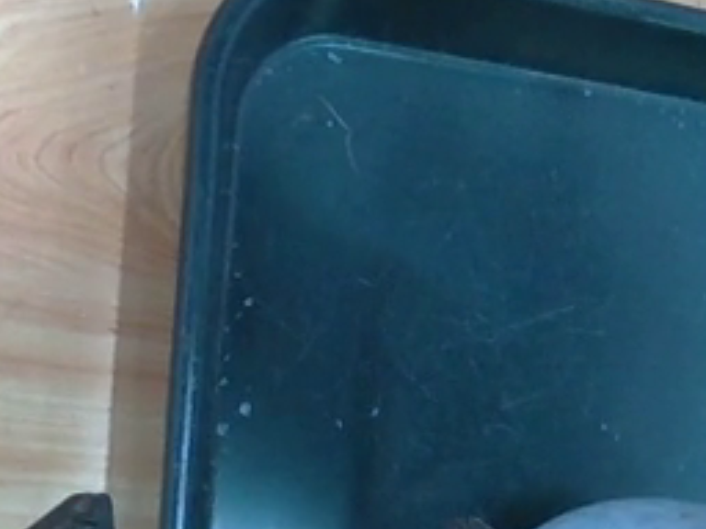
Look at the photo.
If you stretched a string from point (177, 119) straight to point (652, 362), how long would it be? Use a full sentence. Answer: The 3D distance between point (177, 119) and point (652, 362) comes to 0.140 meters.
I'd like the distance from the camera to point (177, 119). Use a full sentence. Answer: From the lens, point (177, 119) is about 0.246 meters away.
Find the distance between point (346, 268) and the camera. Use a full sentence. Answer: The camera is separated from point (346, 268) by 0.259 meters.
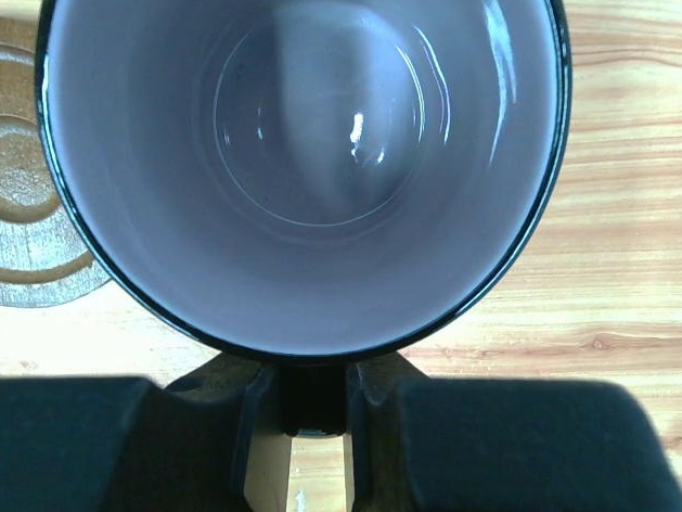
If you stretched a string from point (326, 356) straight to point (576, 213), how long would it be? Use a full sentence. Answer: The 3D distance between point (326, 356) and point (576, 213) comes to 0.152 meters.
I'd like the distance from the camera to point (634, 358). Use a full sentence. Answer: From the lens, point (634, 358) is about 0.199 meters away.
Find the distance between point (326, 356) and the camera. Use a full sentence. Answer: The camera is separated from point (326, 356) by 0.078 meters.
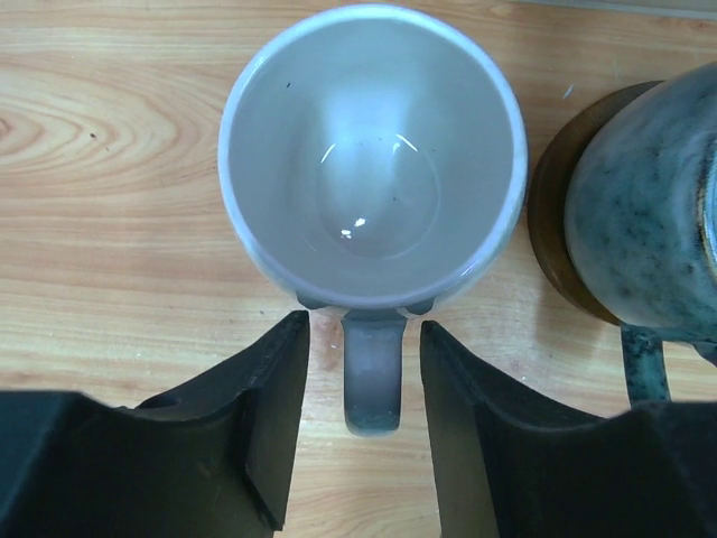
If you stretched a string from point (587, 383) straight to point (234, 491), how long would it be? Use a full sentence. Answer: The 3D distance between point (587, 383) and point (234, 491) comes to 0.187 meters.
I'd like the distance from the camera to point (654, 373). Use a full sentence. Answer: From the lens, point (654, 373) is about 0.166 meters away.
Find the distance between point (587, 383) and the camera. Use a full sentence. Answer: The camera is separated from point (587, 383) by 0.207 meters.
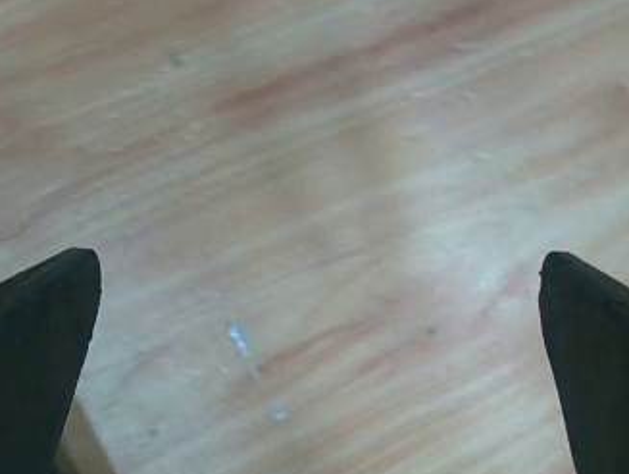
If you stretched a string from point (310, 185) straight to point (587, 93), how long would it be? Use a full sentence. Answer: The 3D distance between point (310, 185) and point (587, 93) comes to 0.108 meters.
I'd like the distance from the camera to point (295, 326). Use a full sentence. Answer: From the lens, point (295, 326) is about 0.282 meters away.
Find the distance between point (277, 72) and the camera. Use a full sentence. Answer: The camera is separated from point (277, 72) by 0.266 meters.
